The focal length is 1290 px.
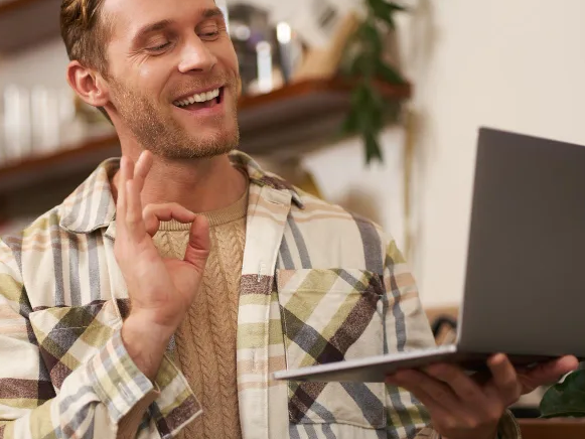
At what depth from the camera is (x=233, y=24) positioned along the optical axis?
321cm

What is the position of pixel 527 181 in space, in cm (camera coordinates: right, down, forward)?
(26, -4, 146)

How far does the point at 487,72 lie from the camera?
2.95m

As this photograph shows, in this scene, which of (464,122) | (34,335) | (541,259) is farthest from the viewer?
(464,122)

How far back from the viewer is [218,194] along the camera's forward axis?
2.01m

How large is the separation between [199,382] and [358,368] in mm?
446

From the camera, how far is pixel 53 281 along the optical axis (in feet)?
6.05

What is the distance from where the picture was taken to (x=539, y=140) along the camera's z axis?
1.46 meters

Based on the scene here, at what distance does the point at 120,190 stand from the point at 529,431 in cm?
92

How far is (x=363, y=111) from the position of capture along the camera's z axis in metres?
2.96

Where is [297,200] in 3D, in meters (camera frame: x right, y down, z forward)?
(0.01, -0.03, 2.02)

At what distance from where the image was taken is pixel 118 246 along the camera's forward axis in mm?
1662

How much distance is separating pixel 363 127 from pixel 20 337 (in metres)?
1.35

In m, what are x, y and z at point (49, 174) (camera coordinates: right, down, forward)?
(-0.74, -0.14, 3.90)

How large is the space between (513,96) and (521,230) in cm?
148

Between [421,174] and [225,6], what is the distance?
0.66 meters

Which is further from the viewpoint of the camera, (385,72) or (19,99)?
(19,99)

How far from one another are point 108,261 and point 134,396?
340mm

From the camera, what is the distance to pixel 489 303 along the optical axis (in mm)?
1419

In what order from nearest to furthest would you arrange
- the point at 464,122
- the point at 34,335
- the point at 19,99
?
the point at 34,335 < the point at 464,122 < the point at 19,99

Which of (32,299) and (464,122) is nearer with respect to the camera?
(32,299)

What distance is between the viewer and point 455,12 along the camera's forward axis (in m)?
3.03

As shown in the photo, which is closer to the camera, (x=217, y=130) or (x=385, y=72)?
(x=217, y=130)
